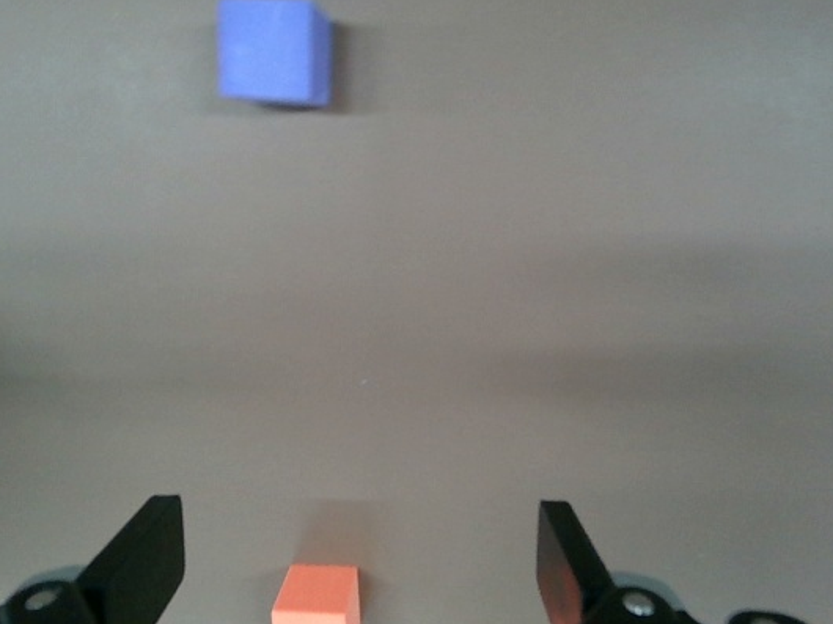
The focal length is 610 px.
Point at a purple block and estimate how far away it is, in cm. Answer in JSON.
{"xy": [272, 51], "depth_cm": 38.2}
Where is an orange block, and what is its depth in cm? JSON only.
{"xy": [316, 609], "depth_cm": 49.3}
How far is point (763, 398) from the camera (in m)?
0.47
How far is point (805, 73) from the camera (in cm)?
41.9
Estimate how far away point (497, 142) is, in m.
0.45
